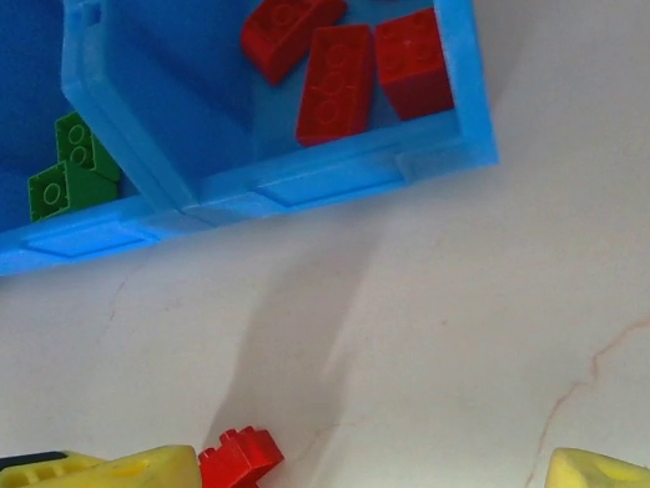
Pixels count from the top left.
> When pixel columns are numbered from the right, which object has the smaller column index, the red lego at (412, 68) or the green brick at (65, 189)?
the red lego
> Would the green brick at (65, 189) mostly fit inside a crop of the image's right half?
no
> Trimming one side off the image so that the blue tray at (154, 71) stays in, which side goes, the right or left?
right
